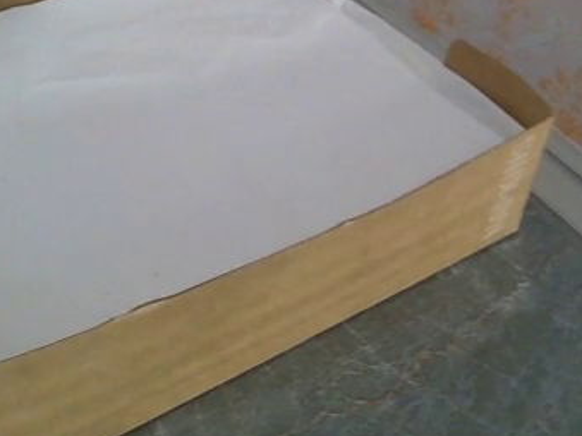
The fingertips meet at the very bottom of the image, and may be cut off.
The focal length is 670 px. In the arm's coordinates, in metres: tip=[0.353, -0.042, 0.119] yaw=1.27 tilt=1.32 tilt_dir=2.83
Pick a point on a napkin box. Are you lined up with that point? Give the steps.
Napkin box: pixel (251, 335)
Spot straight below the gripper: below the picture
Offset right in the picture ~ -0.012 m
Offset up in the picture ~ 0.075 m
Picture right, in the arm's axes = (cos(yaw), sin(yaw)) = (cos(1.27), sin(1.27)) = (0.296, 0.955)
Picture up, in the arm's axes = (-sin(yaw), cos(yaw)) = (-0.955, 0.296)
Move = offset right * picture right + offset up * picture up = -0.012 * (0.296, 0.955) + 0.075 * (-0.955, 0.296) = (-0.075, 0.011) m
Goal = tip + move = (0.353, -0.042) + (-0.075, 0.011) = (0.278, -0.031) m
Length of the move = sqrt((-0.075)**2 + 0.011**2) = 0.076 m
Lined up (within 0.02 m)? 0.076 >= 0.02, so no
